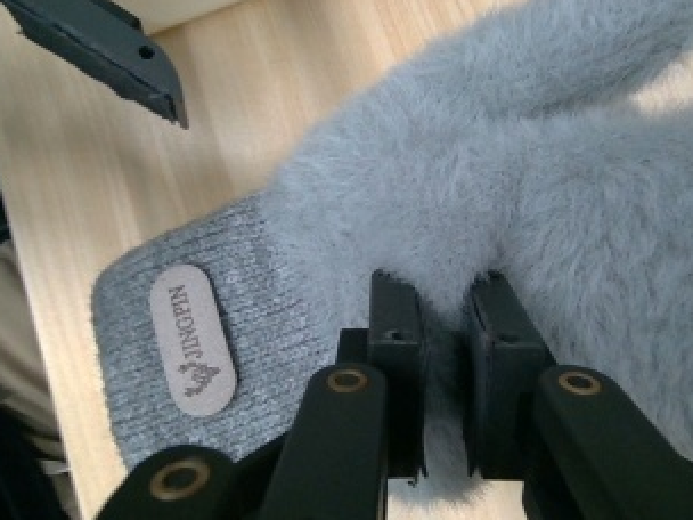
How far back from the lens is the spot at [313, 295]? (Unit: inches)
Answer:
4.0
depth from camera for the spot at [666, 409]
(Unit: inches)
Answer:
3.6
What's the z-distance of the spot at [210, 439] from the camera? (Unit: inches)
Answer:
3.9
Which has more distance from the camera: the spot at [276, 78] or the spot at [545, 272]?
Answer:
spot at [276, 78]
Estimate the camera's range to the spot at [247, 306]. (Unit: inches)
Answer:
4.1
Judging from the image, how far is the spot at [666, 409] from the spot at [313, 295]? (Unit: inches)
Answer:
2.9
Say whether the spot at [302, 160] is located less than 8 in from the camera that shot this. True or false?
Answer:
True
